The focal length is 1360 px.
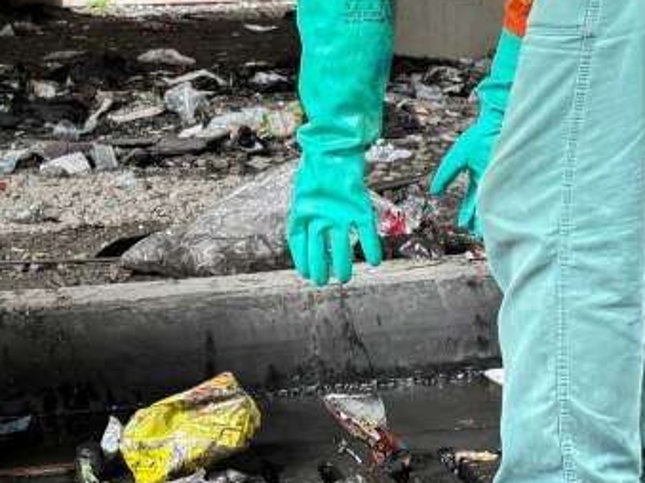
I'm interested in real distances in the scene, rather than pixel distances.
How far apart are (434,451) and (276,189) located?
4.15 ft

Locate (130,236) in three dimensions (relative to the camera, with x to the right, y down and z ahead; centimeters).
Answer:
(-61, -1, 427)

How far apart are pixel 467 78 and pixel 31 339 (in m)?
4.67

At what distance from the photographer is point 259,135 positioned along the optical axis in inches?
232

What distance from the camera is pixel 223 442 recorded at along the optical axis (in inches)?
115

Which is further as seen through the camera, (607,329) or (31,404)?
(31,404)

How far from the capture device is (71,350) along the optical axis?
3.36 m

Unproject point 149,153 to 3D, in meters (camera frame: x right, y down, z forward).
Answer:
(-0.72, -0.37, 5.63)

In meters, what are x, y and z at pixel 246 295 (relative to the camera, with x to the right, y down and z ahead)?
(-0.20, 0.14, 3.48)

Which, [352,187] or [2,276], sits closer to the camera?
[352,187]

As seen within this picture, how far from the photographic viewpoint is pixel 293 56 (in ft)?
29.5

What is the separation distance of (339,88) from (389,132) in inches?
143

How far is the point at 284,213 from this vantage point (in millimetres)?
4011

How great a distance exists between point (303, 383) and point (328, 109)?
1359 mm

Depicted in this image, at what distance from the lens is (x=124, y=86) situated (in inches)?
298

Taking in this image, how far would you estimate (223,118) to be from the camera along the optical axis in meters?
6.07

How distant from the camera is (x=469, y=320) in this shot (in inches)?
146

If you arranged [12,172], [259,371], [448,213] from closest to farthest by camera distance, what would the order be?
1. [259,371]
2. [448,213]
3. [12,172]

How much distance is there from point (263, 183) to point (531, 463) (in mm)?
2058

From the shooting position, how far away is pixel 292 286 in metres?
3.55

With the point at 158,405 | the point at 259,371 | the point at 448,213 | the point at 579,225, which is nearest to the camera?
the point at 579,225

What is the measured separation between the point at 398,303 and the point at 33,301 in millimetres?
952

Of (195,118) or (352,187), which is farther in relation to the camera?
(195,118)
